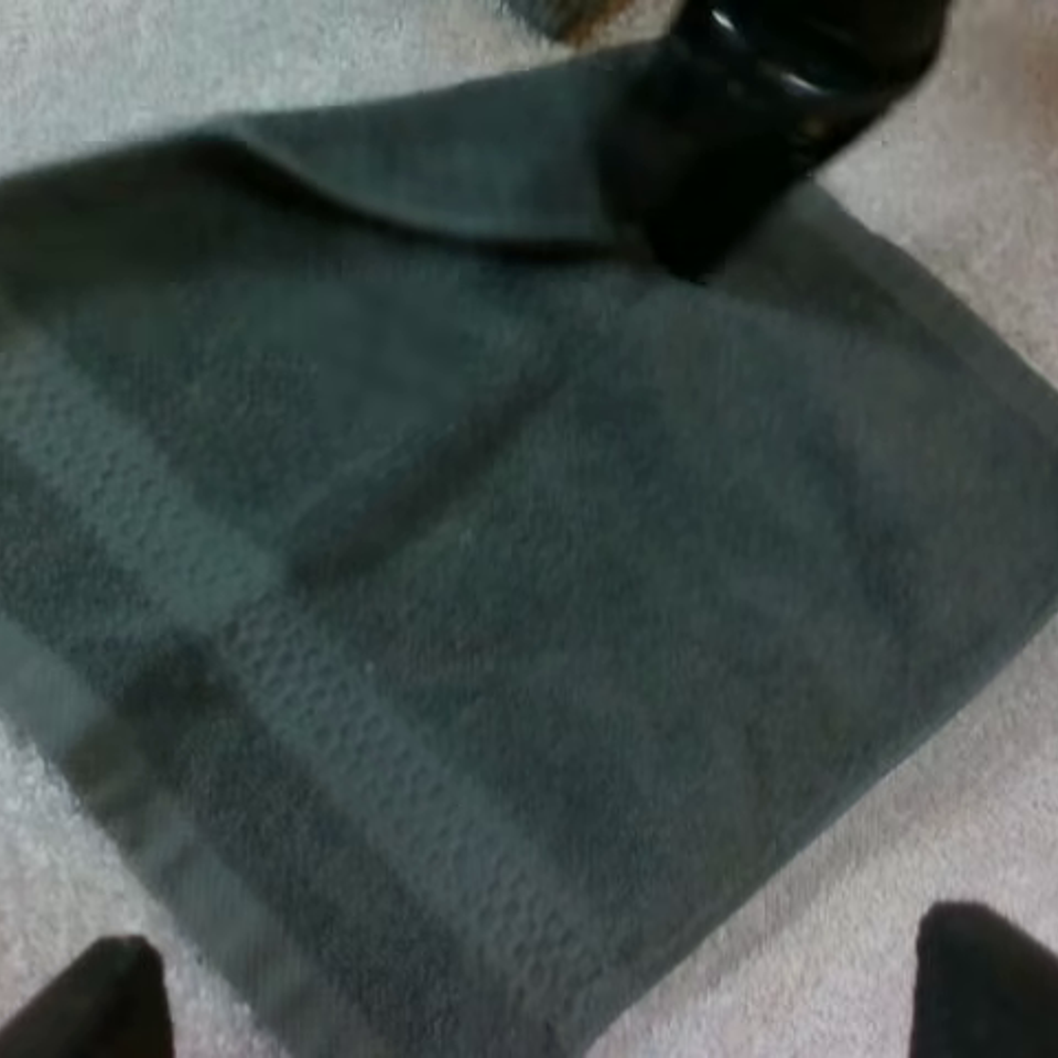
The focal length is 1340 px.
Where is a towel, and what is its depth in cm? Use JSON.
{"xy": [459, 549], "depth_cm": 36.1}
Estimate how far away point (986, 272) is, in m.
0.430
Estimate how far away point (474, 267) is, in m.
0.405
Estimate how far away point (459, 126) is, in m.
0.424
